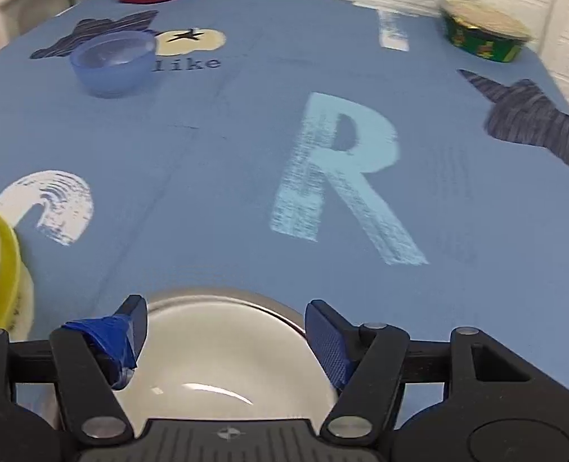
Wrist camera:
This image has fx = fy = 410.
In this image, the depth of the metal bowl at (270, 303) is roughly 20.7 centimeters.
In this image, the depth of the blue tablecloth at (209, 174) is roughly 34.0 centimeters.
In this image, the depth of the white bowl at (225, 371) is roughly 20.3 centimeters.
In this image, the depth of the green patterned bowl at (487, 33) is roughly 52.2 centimeters.
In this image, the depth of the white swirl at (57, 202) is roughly 30.8 centimeters.
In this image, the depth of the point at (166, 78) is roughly 44.6 centimeters.
